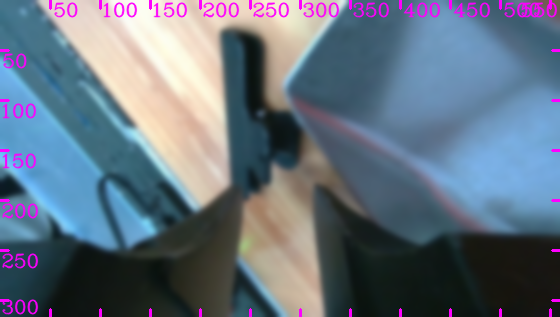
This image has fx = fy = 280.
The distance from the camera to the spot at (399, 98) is 11 cm.
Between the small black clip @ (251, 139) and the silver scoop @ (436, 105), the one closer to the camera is the silver scoop.
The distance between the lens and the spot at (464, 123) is 10 cm.
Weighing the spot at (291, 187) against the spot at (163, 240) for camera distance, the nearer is the spot at (163, 240).
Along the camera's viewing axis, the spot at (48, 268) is 3 cm out.
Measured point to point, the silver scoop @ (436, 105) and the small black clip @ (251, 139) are 8 cm apart.
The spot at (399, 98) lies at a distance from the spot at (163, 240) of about 9 cm.
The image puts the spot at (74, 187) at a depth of 40 cm.
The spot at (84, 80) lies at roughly 23 cm from the camera.
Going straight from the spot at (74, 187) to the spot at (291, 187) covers 37 cm.
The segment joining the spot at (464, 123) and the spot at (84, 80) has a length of 26 cm.
